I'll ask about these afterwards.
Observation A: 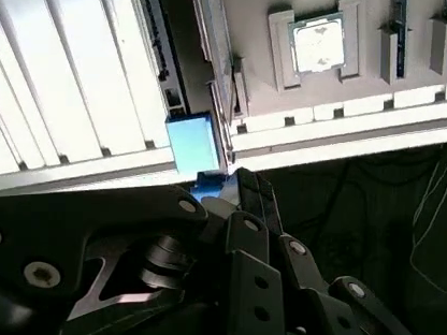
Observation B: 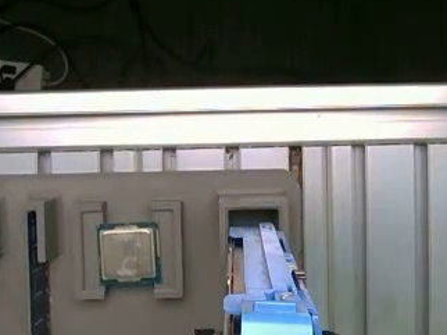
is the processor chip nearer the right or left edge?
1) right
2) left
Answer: 2
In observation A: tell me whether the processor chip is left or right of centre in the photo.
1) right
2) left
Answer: 1
